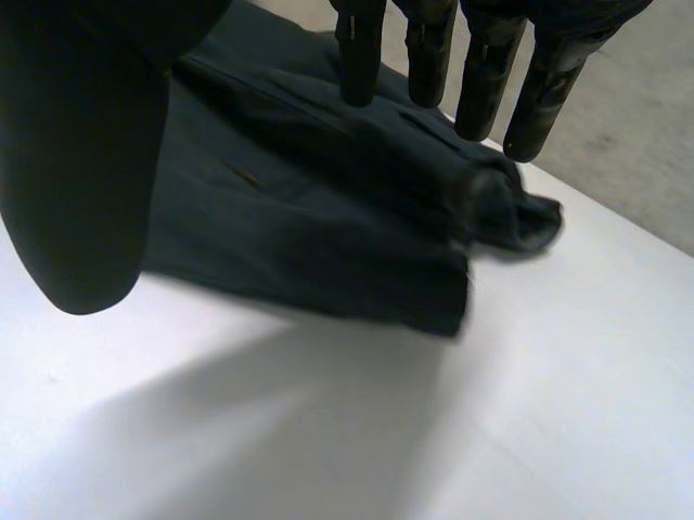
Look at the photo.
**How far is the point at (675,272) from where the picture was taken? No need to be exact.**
49 centimetres

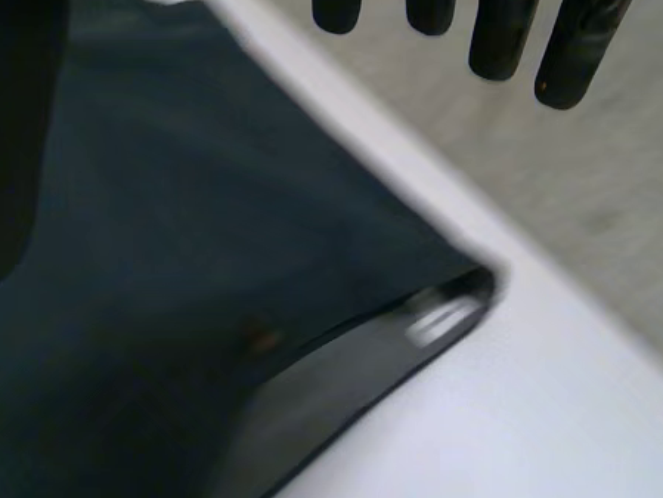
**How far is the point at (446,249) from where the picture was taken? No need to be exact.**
52 centimetres

